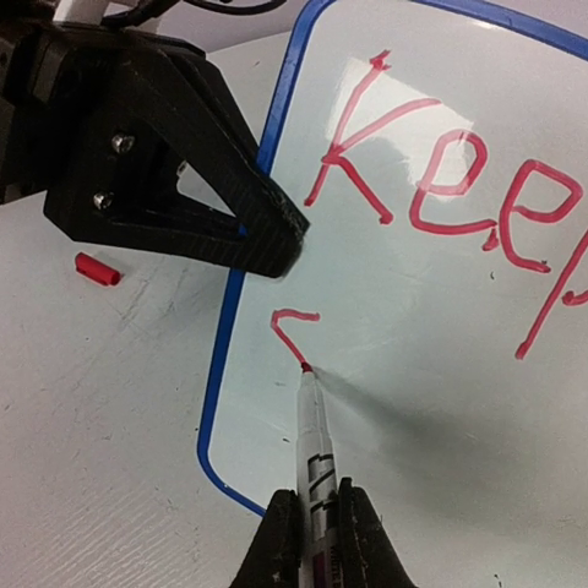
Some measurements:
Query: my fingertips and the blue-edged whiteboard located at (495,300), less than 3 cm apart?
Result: no
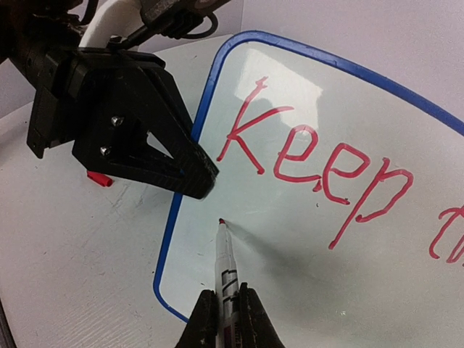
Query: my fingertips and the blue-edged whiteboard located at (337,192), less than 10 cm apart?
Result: yes
